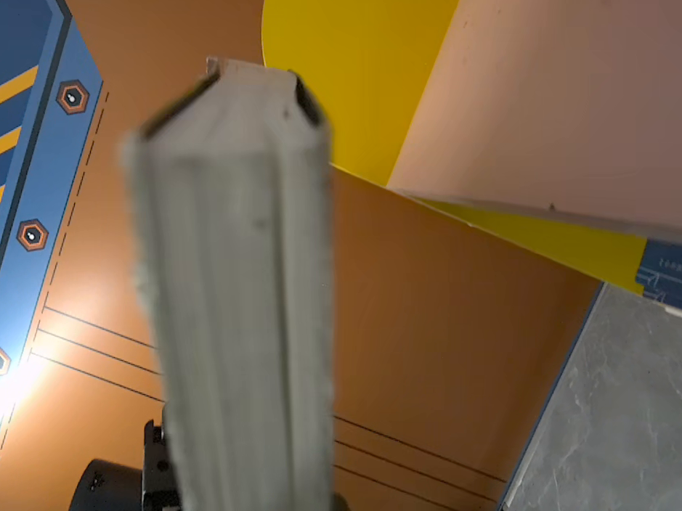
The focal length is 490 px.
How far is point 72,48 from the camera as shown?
623 millimetres

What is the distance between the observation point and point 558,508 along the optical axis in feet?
2.24

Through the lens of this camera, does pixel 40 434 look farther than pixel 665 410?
Yes

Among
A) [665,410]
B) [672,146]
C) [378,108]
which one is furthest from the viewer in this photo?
[665,410]

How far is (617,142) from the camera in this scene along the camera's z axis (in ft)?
0.50

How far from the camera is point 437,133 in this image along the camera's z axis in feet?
1.00

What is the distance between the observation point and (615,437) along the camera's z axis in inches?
25.27

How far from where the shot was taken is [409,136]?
361mm

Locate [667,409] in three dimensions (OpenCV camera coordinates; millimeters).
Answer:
(347, 155, 595)

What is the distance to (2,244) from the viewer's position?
65.2cm

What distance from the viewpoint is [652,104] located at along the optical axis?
146 mm

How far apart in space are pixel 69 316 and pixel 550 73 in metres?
0.71

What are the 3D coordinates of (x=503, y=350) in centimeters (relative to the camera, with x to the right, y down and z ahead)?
(24.1, 13.6, 80.2)

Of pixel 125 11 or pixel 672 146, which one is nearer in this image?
pixel 672 146

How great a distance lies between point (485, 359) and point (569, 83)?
2.163ft

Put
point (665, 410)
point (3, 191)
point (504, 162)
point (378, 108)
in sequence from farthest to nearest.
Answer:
point (3, 191), point (665, 410), point (378, 108), point (504, 162)

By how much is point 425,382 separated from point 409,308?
116 mm

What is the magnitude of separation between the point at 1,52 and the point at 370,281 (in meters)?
0.60

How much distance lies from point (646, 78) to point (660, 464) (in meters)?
0.56

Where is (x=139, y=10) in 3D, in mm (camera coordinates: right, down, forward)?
(-278, -316, 629)

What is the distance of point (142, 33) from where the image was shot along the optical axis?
63.5cm

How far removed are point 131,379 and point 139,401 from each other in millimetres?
36
